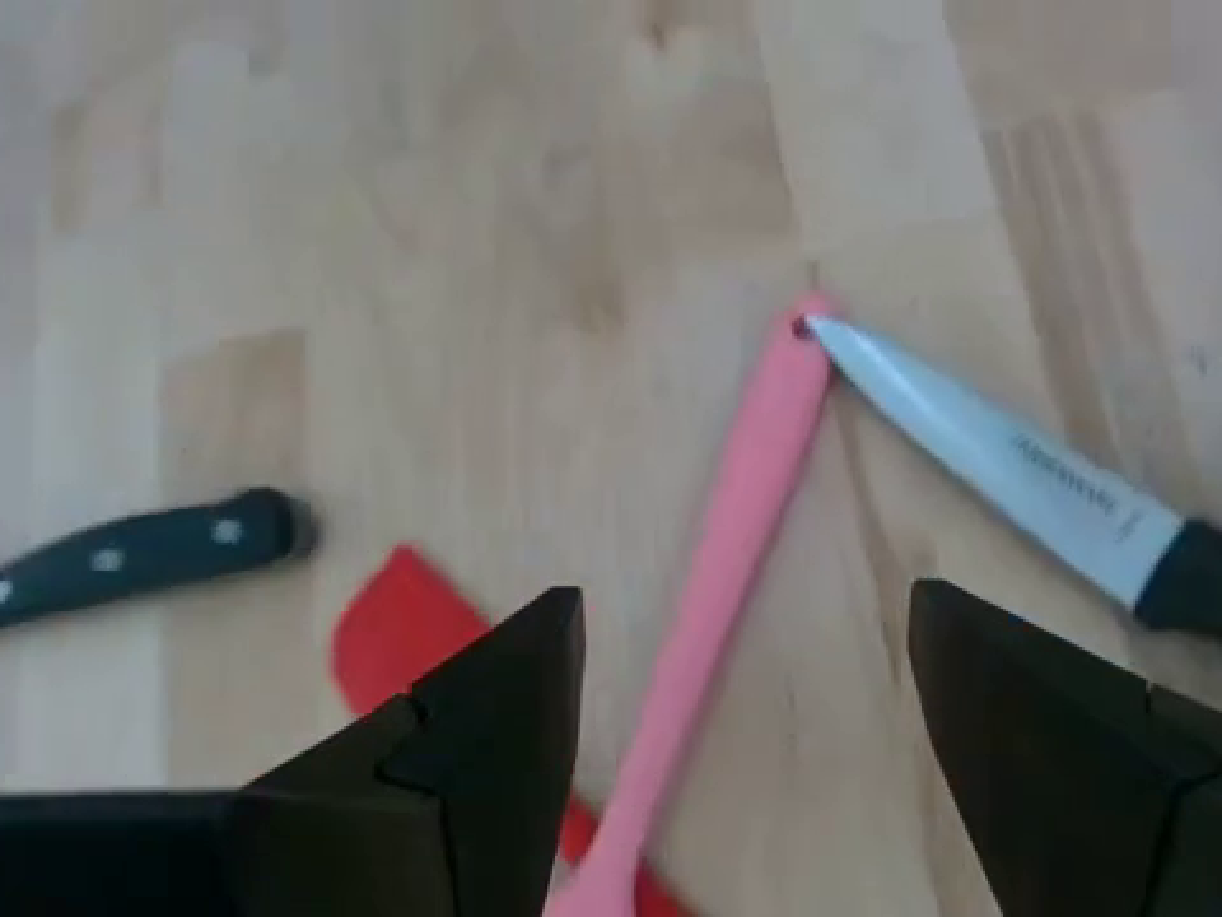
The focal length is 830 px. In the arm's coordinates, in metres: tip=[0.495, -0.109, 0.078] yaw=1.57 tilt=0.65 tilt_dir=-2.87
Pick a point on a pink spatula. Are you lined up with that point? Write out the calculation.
Pink spatula: pixel (721, 538)
Going straight down, the gripper lands at: (780, 646)
Gap right in the picture ≈ -0.012 m
Gap up in the picture ≈ 0.023 m
Picture right, in the arm's axes = (cos(yaw), sin(yaw)) = (cos(1.57), sin(1.57)) = (0.001, 1.000)
Picture up, in the arm's axes = (-sin(yaw), cos(yaw)) = (-1.000, 0.001)
Move = gap right × picture right + gap up × picture up = -0.012 × (0.001, 1.000) + 0.023 × (-1.000, 0.001) = (-0.023, -0.012) m
Target = tip + move = (0.495, -0.109) + (-0.023, -0.012) = (0.472, -0.121) m
Distance to move = √((-0.023)² + (-0.012)²) = 0.026 m
Lined up (within 0.02 m)? 0.026 ≥ 0.02, so no
